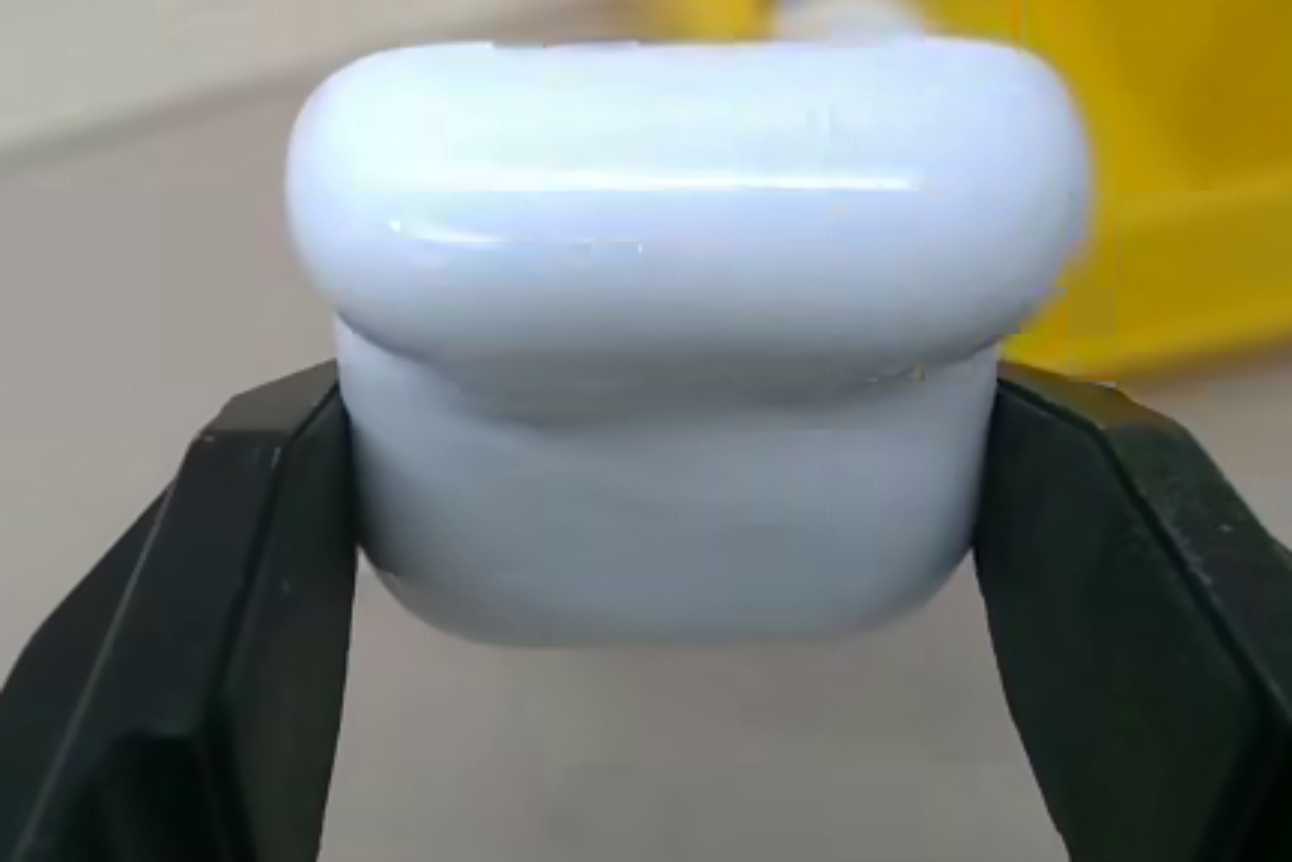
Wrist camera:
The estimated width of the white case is 4 cm.
